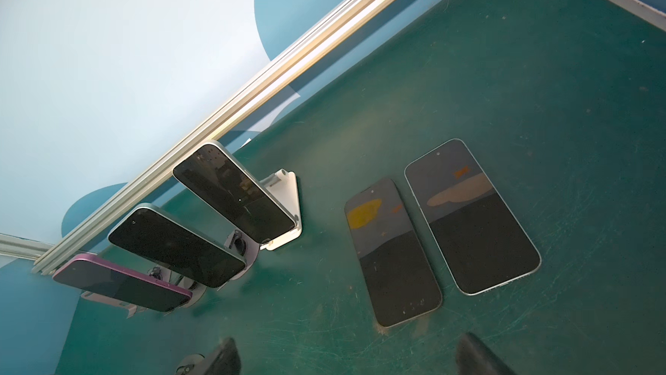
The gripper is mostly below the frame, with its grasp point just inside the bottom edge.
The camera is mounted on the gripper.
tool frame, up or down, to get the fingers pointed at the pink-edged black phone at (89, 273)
You'd move down.
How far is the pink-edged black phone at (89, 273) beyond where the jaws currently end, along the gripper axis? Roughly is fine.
That'd be 19 centimeters.
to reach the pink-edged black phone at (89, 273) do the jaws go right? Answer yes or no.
No
